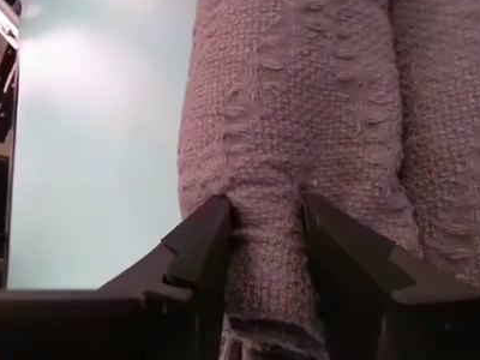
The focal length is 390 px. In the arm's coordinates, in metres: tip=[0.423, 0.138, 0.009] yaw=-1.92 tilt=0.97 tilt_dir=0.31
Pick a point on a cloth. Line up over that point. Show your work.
Cloth: pixel (297, 108)
Going straight down, the gripper lands at: (262, 211)
Offset right in the picture ≈ 0.013 m
Offset up in the picture ≈ 0.028 m
Picture right, in the arm's axes = (cos(yaw), sin(yaw)) = (cos(-1.92), sin(-1.92)) = (-0.342, -0.940)
Picture up, in the arm's axes = (-sin(yaw), cos(yaw)) = (0.940, -0.342)
Move = offset right * picture right + offset up * picture up = 0.013 * (-0.342, -0.940) + 0.028 * (0.940, -0.342) = (0.022, -0.022) m
New position = tip + move = (0.423, 0.138) + (0.022, -0.022) = (0.445, 0.116) m
Length of the move = sqrt(0.022^2 + (-0.022)^2) = 0.031 m
Already lined up (within 0.02 m)? 0.031 >= 0.02, so no
